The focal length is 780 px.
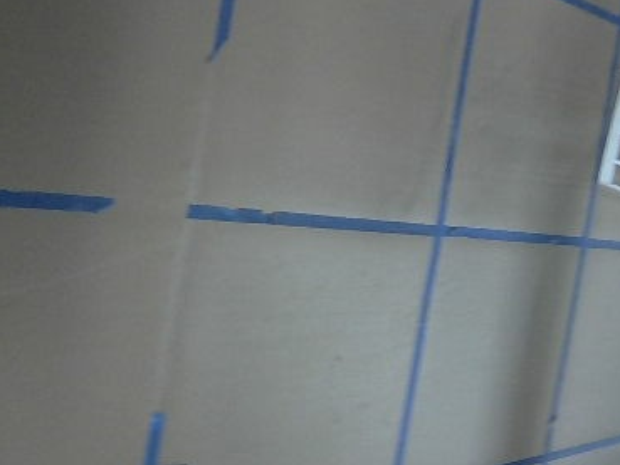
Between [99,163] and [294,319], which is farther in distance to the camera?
[294,319]

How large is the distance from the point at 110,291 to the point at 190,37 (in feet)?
0.55

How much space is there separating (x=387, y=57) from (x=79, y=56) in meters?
0.25

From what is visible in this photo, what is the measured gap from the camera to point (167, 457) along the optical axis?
1.785ft

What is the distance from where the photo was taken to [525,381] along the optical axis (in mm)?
798

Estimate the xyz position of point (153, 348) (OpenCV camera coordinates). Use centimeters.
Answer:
(-10.2, 7.6, 52.4)

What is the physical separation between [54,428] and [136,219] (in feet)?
0.45

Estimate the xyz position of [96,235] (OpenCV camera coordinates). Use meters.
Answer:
(-0.130, 0.002, 0.487)

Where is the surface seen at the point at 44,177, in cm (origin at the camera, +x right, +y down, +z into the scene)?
(-15.3, -3.2, 46.1)

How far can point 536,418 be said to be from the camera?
82.2 cm

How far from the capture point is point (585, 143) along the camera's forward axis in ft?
2.62

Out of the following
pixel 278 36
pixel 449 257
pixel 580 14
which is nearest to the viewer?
pixel 278 36

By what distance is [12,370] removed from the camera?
469mm

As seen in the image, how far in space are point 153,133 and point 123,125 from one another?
0.069ft

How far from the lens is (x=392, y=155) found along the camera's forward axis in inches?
24.79

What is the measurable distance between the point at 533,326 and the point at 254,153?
39.4 centimetres

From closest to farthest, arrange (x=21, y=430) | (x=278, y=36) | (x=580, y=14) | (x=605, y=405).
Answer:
(x=21, y=430), (x=278, y=36), (x=580, y=14), (x=605, y=405)

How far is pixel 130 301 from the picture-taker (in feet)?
1.67

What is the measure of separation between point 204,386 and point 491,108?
355 millimetres

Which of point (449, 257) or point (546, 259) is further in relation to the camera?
point (546, 259)

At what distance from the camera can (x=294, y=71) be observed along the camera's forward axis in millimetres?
557

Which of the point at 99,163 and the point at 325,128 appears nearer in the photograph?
the point at 99,163

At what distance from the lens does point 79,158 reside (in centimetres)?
47.2
